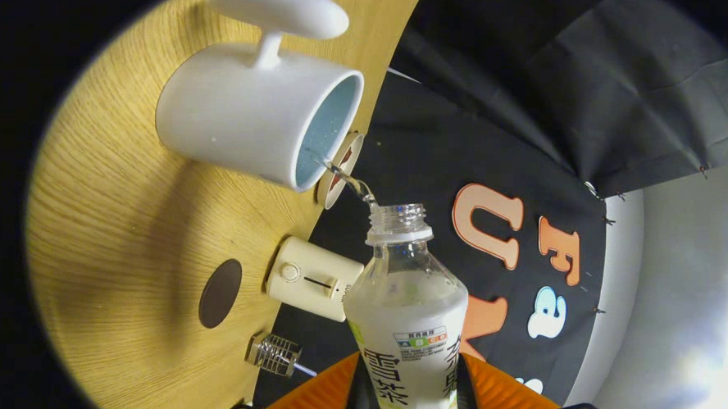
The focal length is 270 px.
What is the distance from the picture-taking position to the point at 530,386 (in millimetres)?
624

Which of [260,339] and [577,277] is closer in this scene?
[260,339]

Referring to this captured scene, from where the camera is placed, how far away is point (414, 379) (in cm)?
8.9

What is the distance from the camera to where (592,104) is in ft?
2.008

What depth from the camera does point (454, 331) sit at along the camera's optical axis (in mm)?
91

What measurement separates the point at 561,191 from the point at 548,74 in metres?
0.619

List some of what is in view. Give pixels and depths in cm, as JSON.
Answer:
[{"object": "dark brown round coaster", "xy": [220, 293], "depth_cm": 24.7}, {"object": "dial", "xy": [289, 272], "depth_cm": 39.7}]

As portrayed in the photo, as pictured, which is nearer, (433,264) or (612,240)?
(433,264)

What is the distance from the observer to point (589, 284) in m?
0.855

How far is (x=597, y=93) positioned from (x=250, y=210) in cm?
101.3

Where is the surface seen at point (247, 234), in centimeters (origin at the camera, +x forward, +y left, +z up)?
(27.8, 13.1, -3.3)

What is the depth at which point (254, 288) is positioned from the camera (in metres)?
0.370

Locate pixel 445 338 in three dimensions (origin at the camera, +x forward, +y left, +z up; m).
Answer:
(0.088, -0.030, -0.059)

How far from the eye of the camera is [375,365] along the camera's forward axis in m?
0.096

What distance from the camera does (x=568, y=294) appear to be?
2.614 feet

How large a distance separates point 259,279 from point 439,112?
0.853 meters

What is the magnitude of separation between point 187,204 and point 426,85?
92.9 cm

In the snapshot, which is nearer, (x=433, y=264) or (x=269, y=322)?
(x=433, y=264)
